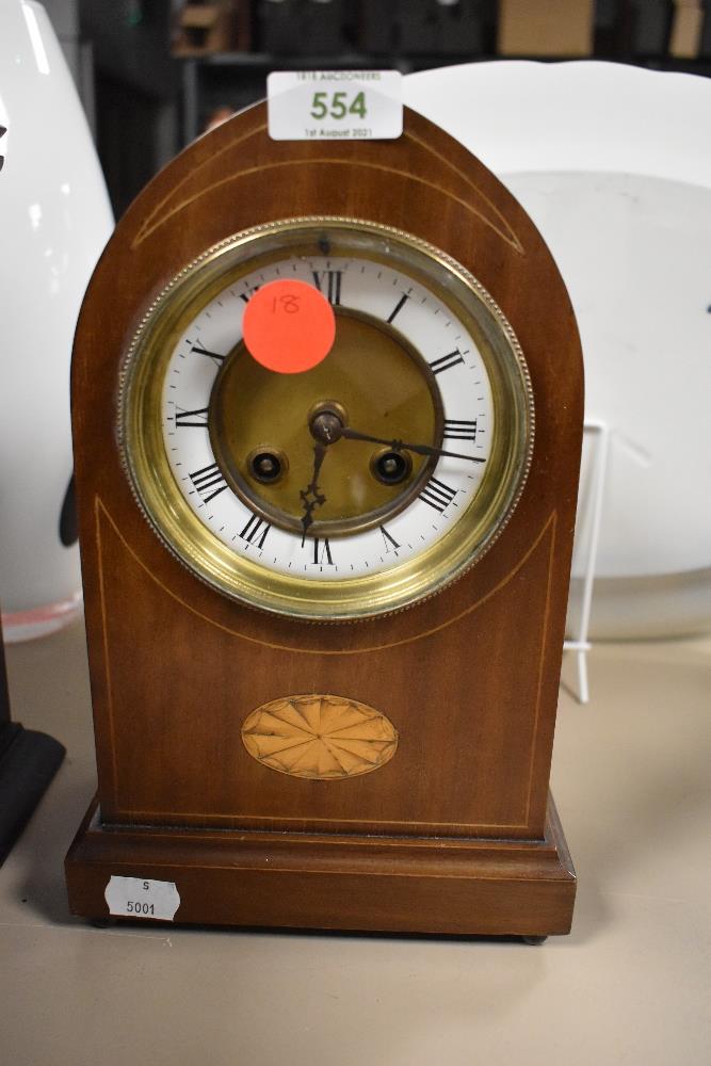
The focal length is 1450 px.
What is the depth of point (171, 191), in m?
0.468
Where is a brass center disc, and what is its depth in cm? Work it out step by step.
Position in the image: (288, 422)
Edge pixels: (220, 465), (435, 390)
Size in the image = sqrt((435 - 220)^2 + (465 - 390)^2) = 228 px
Physical size: about 7.8 cm
Distance = focal length * physical size / size in the image = 1450 * 7.8 / 228 = 49.6 cm
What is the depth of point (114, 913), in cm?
53.1
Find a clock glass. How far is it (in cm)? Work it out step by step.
Position in the image: (327, 430)
Edge pixels: (119, 420), (532, 426)
Size in the image = sqrt((532 - 119)^2 + (426 - 420)^2) = 413 px
Physical size: about 14.0 cm
Distance = focal length * physical size / size in the image = 1450 * 14.0 / 413 = 49.2 cm
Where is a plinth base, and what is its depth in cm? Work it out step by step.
Position in the image: (335, 879)
Edge pixels: (66, 867), (574, 892)
Size in the image = sqrt((574 - 66)^2 + (892 - 867)^2) = 509 px
Physical size: about 18.5 cm
Distance = focal length * physical size / size in the image = 1450 * 18.5 / 509 = 52.7 cm
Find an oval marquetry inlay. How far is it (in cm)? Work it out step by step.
Position in the image: (319, 737)
Edge pixels: (242, 732), (397, 742)
Size in the image = sqrt((397 - 242)^2 + (742 - 732)^2) = 155 px
Physical size: about 5.6 cm
Distance = focal length * physical size / size in the image = 1450 * 5.6 / 155 = 52.4 cm
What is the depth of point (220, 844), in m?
0.531
